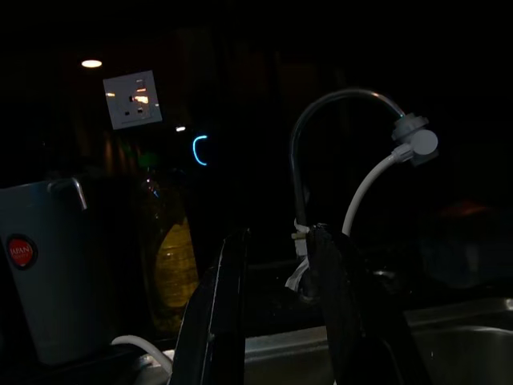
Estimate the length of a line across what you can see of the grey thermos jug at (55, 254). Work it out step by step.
Actual span ≈ 22.9 cm
Edges: (33, 184), (88, 354)
Span in the image = sqrt((88 - 33)^2 + (354 - 184)^2) = 179 px
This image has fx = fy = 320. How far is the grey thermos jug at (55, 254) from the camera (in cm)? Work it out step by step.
Distance from the camera = focal length * actual span / span in the image = 320 * 22.9 / 179 = 40.9 cm
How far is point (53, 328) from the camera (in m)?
0.41
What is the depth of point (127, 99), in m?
0.49
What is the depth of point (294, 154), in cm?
44.7
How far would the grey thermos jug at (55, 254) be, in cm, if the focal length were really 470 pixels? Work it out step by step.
Distance from the camera = focal length * actual span / span in the image = 470 * 22.9 / 179 = 60.1 cm
